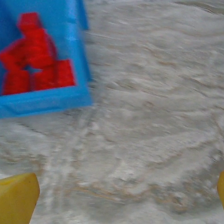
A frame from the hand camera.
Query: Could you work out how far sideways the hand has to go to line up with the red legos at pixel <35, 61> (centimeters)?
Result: 14.1 to the left
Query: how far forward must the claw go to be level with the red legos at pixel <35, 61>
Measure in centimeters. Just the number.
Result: 21.7
